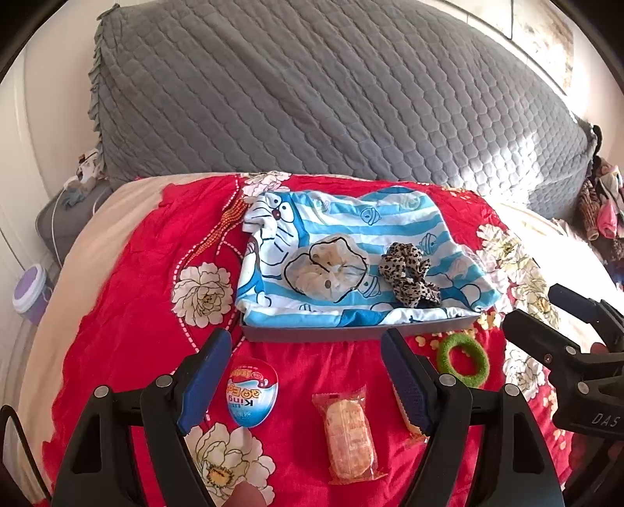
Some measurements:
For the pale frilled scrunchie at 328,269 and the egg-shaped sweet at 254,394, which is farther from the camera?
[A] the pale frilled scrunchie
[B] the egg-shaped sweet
A
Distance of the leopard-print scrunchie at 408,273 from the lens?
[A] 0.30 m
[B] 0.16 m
A
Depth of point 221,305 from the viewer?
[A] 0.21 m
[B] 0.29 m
B
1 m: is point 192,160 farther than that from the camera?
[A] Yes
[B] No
B
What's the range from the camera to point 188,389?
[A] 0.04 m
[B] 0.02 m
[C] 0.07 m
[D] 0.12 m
C
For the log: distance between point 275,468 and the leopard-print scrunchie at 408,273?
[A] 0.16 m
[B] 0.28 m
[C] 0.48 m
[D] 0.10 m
B
